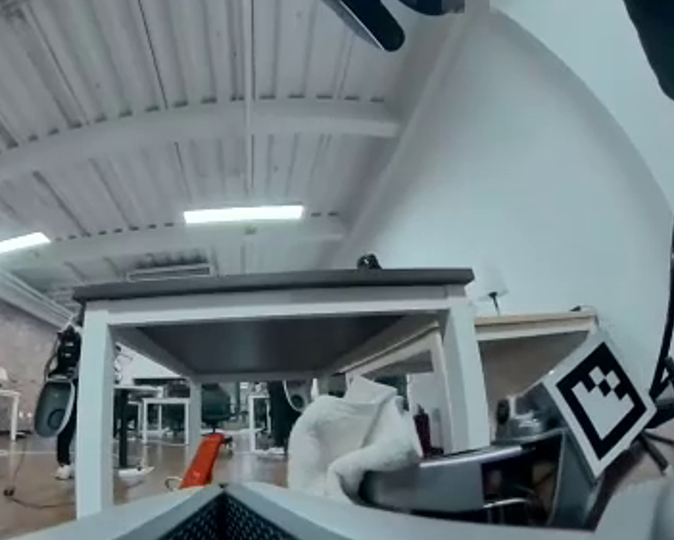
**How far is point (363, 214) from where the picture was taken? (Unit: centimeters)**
About 360.9 cm.

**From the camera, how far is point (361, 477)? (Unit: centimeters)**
I'd estimate 15.1 cm.

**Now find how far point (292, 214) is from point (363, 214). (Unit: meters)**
Approximately 1.000 m.

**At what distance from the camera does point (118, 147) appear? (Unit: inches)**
76.3 in, roughly.

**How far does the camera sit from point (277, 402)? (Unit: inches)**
116.0 in from the camera.

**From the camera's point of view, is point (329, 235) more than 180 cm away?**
yes

